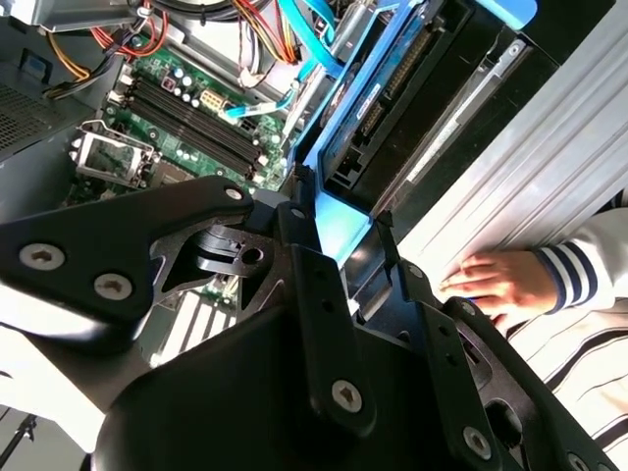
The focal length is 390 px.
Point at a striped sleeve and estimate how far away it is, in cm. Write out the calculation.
Pixel: (587, 267)
Edges: (580, 228), (599, 308)
Size in pixels = √((599 − 580)² + (308 − 228)²) = 82 px
Actual size ≈ 10.2 cm
Depth = focal length × actual size / size in pixels = 390 × 10.2 / 82 = 48.5 cm
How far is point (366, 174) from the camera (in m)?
0.152
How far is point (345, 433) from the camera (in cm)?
5.9
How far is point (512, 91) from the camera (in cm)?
21.6
